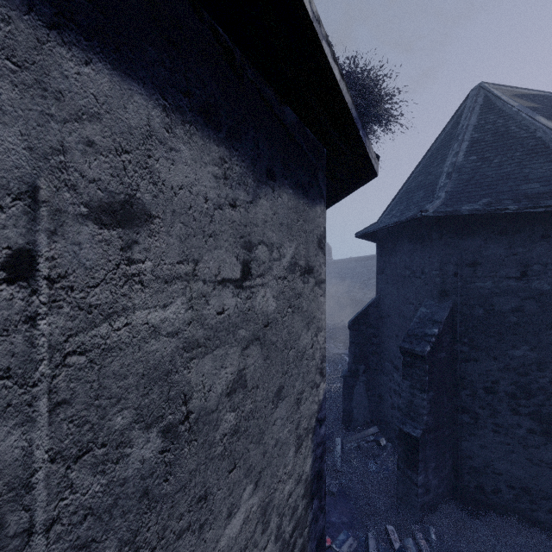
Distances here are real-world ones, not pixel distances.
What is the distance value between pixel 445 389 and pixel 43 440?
7.75 meters

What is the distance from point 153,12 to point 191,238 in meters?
1.10

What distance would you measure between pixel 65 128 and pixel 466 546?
8.98 metres

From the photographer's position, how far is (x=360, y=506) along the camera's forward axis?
6.63m

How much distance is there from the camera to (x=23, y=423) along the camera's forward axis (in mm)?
923

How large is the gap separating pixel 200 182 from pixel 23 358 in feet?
3.77

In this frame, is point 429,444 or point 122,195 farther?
point 429,444

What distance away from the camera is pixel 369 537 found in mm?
5754

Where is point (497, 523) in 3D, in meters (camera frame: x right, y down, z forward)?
(4.96, 5.56, 6.18)

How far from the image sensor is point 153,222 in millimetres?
1345

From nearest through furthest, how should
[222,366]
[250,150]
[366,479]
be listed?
1. [222,366]
2. [250,150]
3. [366,479]

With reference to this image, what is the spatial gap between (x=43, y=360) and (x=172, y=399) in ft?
2.15

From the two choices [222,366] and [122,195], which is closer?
[122,195]

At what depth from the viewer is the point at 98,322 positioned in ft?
3.70

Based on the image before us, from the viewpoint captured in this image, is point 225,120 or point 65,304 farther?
point 225,120

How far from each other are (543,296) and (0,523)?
833 centimetres

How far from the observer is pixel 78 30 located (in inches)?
41.9

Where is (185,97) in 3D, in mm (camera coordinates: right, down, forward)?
(-500, -978, 1516)

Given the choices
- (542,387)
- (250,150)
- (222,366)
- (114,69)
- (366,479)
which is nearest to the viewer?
(114,69)

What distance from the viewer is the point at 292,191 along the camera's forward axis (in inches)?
104

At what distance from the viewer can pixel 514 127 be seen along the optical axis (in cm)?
715

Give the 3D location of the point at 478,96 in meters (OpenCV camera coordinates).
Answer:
(6.13, -5.45, 8.36)

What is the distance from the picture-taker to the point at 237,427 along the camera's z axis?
75.5 inches
